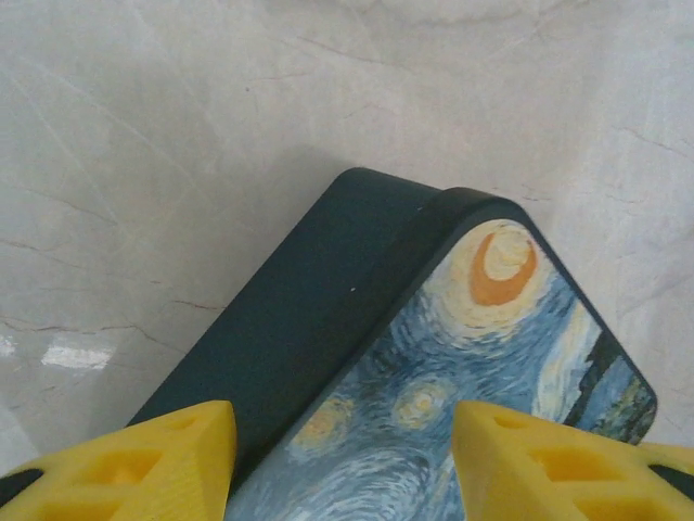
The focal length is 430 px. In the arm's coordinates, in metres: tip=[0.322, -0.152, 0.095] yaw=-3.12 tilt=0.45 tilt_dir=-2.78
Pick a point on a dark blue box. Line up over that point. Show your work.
Dark blue box: at (434, 359)
Where the gripper would land: (340, 417)
Offset right in the picture ≈ 0.024 m
Offset up in the picture ≈ 0.009 m
Picture right, in the arm's axes = (cos(yaw), sin(yaw)) = (cos(-3.12), sin(-3.12)) = (-1.000, -0.022)
Picture up, in the arm's axes = (-sin(yaw), cos(yaw)) = (0.022, -1.000)
Move = offset right × picture right + offset up × picture up = 0.024 × (-1.000, -0.022) + 0.009 × (0.022, -1.000) = (-0.024, -0.010) m
Target = tip + move = (0.322, -0.152) + (-0.024, -0.010) = (0.298, -0.162) m
Distance to move = √((-0.024)² + (-0.010)²) = 0.026 m
Lined up before the move (within 0.02 m)? 0.026 ≥ 0.02, so no
